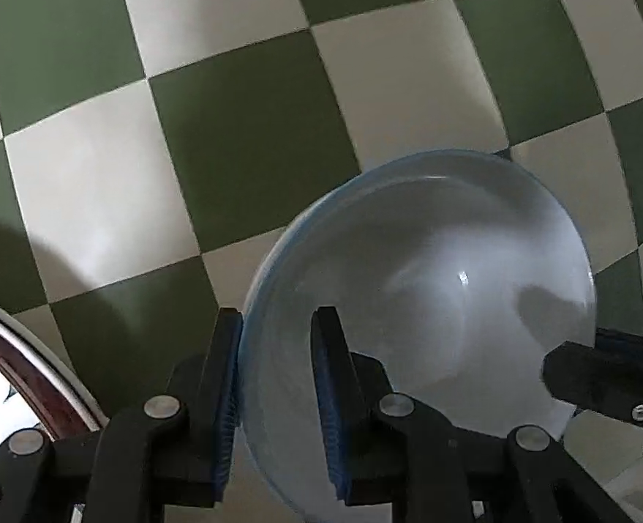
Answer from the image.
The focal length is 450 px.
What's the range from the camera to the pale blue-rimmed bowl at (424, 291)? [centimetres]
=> About 16.8 cm.
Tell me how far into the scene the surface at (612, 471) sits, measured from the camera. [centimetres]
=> About 23.7 cm.
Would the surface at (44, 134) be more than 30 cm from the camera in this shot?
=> Nope.
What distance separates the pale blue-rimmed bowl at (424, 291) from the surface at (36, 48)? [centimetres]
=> About 20.0 cm.
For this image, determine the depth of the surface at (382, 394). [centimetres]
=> About 9.0 cm.
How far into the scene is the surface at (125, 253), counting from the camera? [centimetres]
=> About 17.6 cm.
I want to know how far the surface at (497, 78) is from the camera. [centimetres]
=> About 19.3 cm.
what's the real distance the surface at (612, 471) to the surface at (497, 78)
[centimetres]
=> About 26.5 cm.
